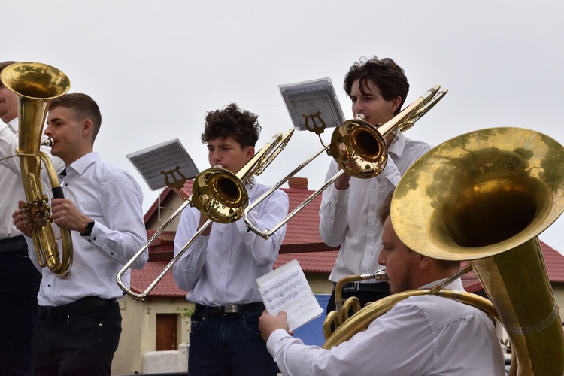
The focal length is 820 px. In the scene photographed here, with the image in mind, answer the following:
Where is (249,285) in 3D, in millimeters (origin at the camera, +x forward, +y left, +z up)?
(4359, 175, -520)

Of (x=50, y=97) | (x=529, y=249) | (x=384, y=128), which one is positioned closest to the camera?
(x=529, y=249)

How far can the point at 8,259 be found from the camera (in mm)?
4879

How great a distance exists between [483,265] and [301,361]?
741mm

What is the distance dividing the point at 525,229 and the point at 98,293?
8.15 ft

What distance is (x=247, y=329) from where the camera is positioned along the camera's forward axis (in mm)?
4219

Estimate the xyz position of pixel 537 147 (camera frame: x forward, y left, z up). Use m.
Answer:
(2.71, -0.85, 0.14)

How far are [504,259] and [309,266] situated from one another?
18876 millimetres

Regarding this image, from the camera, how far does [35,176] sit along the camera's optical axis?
4.60 meters

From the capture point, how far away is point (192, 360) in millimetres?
4289

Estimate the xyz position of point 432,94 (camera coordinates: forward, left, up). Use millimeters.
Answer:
(4172, -767, 479)

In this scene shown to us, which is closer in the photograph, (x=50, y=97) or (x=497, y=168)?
(x=497, y=168)

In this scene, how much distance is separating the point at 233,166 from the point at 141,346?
21.1 meters

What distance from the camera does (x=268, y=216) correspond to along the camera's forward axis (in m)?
4.52

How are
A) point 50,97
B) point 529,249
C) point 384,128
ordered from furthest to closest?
point 50,97 > point 384,128 > point 529,249

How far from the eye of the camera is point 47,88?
476 centimetres

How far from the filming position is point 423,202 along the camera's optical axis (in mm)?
2807

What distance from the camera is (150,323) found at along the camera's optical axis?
81.7 ft

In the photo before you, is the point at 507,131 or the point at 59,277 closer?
the point at 507,131

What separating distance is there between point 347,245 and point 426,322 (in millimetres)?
1357

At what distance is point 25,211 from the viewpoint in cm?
441

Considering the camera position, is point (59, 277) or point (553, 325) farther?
point (59, 277)

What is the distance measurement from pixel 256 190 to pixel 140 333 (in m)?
20.8
